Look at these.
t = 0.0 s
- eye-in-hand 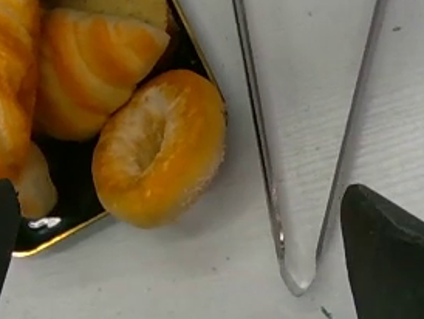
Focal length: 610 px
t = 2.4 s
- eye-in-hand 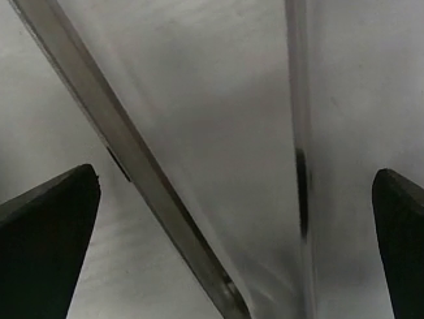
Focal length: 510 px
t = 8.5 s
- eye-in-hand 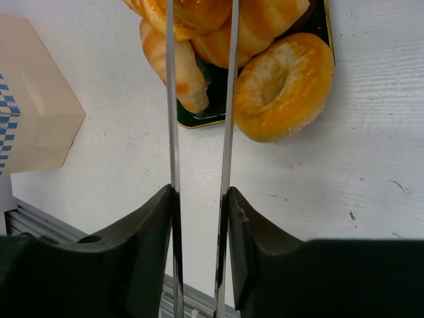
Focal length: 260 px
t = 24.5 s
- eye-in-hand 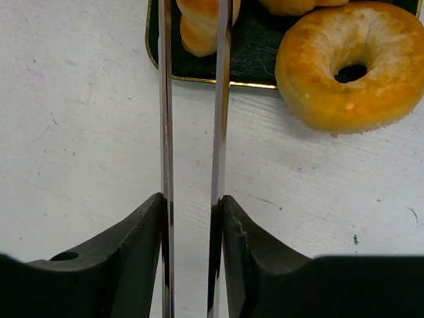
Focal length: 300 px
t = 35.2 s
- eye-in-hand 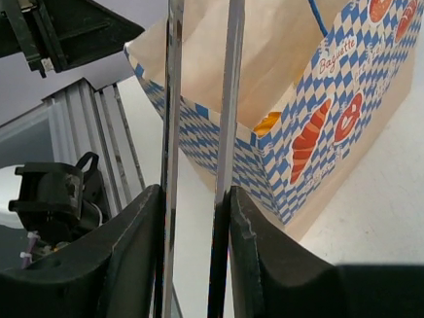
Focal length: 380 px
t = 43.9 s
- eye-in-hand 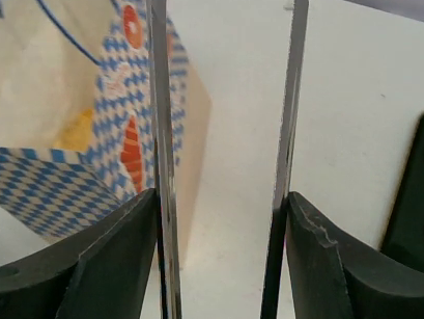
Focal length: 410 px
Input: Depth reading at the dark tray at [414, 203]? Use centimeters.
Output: The dark tray at [414, 203] sits about 47.9cm away.
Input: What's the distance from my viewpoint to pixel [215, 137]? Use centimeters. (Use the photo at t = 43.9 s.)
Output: It's roughly 62.1cm from the lens.
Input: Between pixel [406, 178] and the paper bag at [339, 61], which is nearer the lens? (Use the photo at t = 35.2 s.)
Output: The paper bag at [339, 61] is closer to the camera.
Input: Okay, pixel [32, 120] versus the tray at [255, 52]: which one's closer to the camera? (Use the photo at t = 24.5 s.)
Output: I'd say the tray at [255, 52].
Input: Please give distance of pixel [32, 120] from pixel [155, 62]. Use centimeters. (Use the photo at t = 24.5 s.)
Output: 13.1cm or so.
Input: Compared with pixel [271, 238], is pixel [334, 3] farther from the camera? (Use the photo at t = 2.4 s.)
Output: No
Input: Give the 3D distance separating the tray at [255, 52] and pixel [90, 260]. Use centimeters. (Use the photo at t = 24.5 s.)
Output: I get 20.3cm.
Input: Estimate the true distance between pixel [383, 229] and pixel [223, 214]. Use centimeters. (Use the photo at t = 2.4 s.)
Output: Looks like 5.0cm.
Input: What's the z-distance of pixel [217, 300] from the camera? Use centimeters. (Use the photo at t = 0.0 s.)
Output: Somewhere near 36.7cm.
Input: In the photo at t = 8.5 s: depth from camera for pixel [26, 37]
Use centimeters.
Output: 48.5cm, roughly.
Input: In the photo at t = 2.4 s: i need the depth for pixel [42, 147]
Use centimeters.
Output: Pixel [42, 147] sits about 16.8cm away.
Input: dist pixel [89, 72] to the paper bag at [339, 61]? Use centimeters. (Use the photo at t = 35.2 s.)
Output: My estimate is 55.3cm.
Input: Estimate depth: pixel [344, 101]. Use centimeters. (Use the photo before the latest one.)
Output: About 32.9cm.
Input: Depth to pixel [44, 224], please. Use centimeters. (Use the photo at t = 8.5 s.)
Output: Pixel [44, 224] sits about 63.3cm away.
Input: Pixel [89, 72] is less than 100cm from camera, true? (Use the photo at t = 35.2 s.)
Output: Yes
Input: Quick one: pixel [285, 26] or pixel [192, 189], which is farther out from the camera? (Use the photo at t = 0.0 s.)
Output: Looks like pixel [285, 26].
